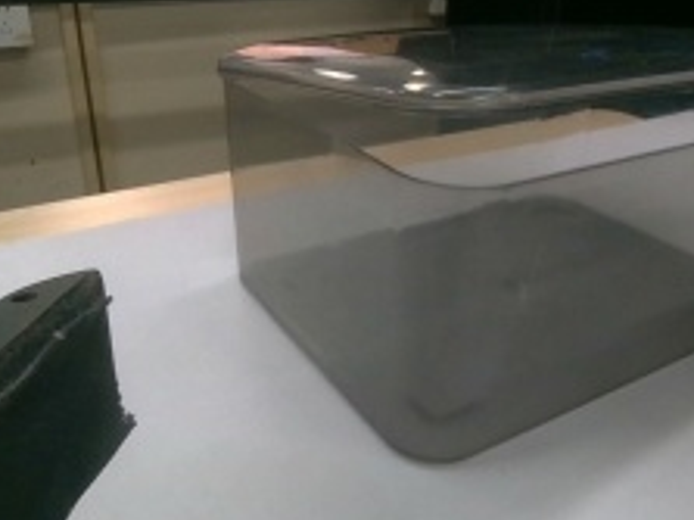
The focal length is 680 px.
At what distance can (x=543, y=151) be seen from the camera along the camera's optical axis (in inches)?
7.36

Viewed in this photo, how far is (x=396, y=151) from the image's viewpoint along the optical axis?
7.38 inches

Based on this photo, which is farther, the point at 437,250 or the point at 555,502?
the point at 555,502

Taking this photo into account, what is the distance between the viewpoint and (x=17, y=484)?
70 millimetres

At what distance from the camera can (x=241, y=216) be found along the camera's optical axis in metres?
0.304

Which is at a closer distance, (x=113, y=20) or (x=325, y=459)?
(x=325, y=459)

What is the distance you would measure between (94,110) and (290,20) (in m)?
0.491

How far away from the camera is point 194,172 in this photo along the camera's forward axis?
1.607m

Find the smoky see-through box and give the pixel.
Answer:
[511, 288]

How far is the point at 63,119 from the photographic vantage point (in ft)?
4.528

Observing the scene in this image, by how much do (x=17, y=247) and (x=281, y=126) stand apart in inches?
7.36

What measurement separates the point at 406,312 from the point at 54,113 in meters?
1.346

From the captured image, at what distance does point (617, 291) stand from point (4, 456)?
0.658 ft

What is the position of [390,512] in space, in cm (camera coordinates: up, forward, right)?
(-7.6, 20.5, 1.3)

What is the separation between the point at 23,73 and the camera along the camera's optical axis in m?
1.298

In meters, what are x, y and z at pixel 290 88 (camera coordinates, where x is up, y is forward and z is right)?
(0.058, 0.230, -0.019)

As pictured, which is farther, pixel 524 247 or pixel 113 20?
pixel 113 20

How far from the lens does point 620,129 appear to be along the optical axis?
198mm
